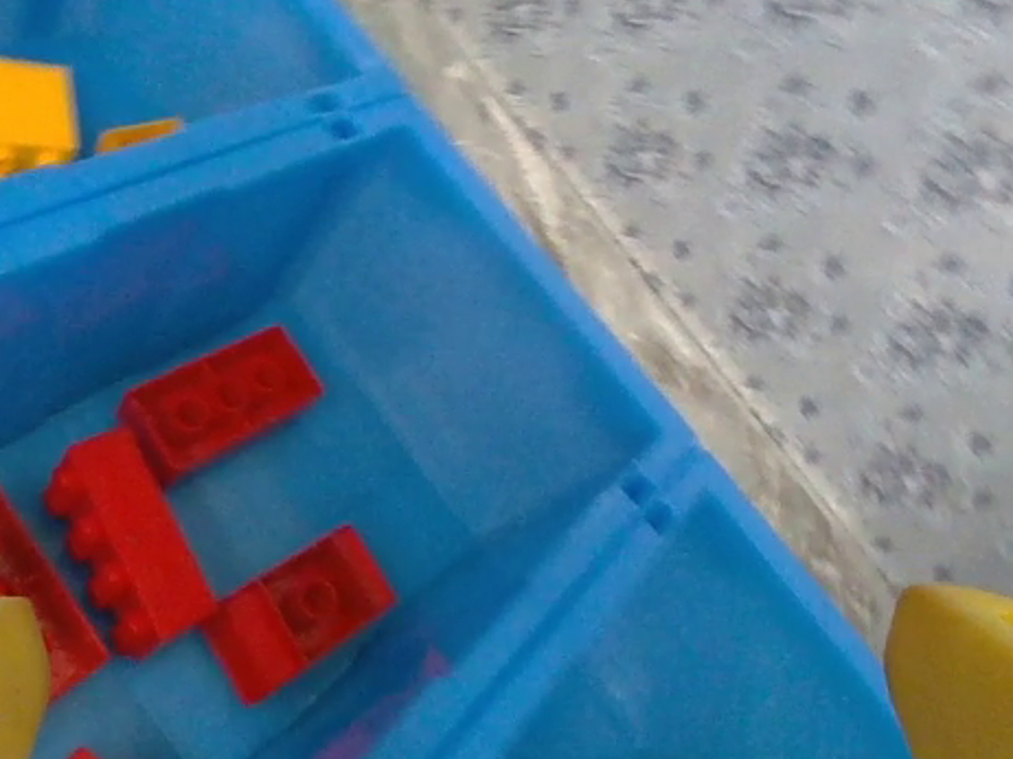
nearer item, the blue tray @ (507, 483) vs the red lego @ (272, 628): The red lego
the red lego @ (272, 628) max extent: 5.8 centimeters
the red lego @ (272, 628) width estimate: 3.2 centimeters
